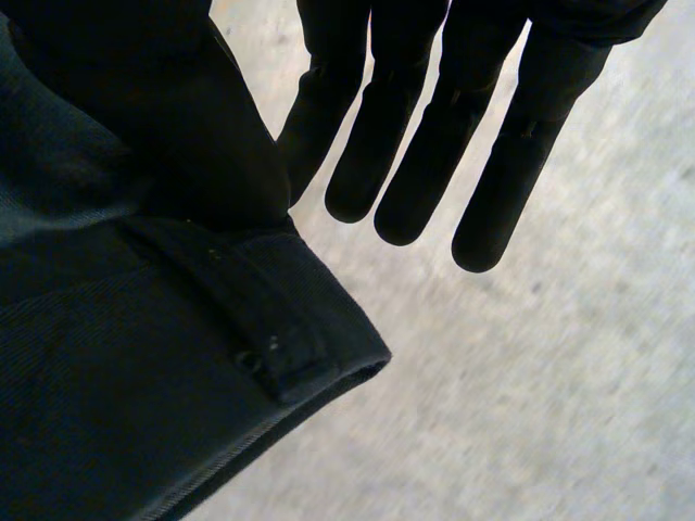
**Question:** Estimate how far the surface at (658, 169) lies from the surface at (534, 214) in the physical scene.
[A] 29 inches
[B] 61 inches
[C] 7 inches
[D] 14 inches
**Answer:** C

**Question:** the depth at the surface at (658, 169)?
[A] 22 inches
[B] 94 inches
[C] 46 inches
[D] 11 inches
**Answer:** A

**Question:** From where this photo was taken, how far away is the surface at (567, 315)?
[A] 86 inches
[B] 43 inches
[C] 21 inches
**Answer:** C

**Question:** Which sits closer to the camera, the surface at (643, 371) or the surface at (476, 152), in this frame?
[A] the surface at (476, 152)
[B] the surface at (643, 371)
**Answer:** B

**Question:** Distance from camera: which is greater, the surface at (534, 214) or the surface at (288, 30)?
[A] the surface at (288, 30)
[B] the surface at (534, 214)
**Answer:** A

**Question:** If I'm looking through this camera, how far away is the surface at (556, 330)?
[A] 64 inches
[B] 21 inches
[C] 12 inches
[D] 37 inches
**Answer:** B

